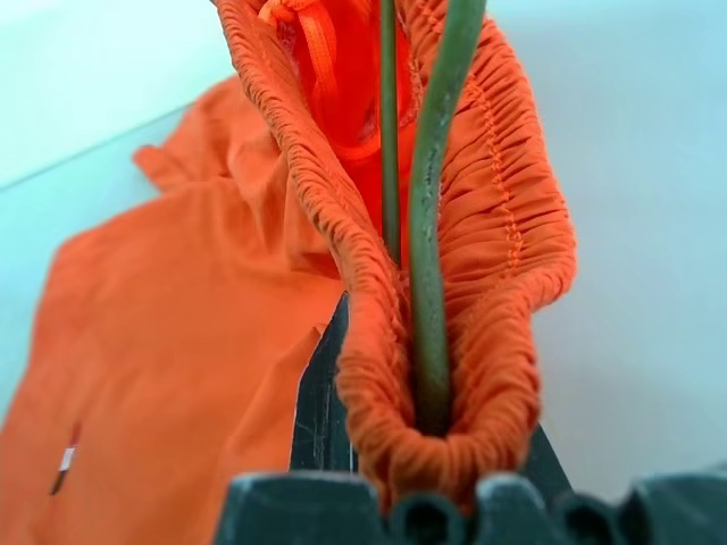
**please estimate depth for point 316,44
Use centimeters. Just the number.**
14.1

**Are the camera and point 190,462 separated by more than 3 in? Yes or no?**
yes

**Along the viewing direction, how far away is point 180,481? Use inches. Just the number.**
7.9

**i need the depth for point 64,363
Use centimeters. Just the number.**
25.1

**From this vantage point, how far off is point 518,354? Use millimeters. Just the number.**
71

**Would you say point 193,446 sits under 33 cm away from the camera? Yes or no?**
yes

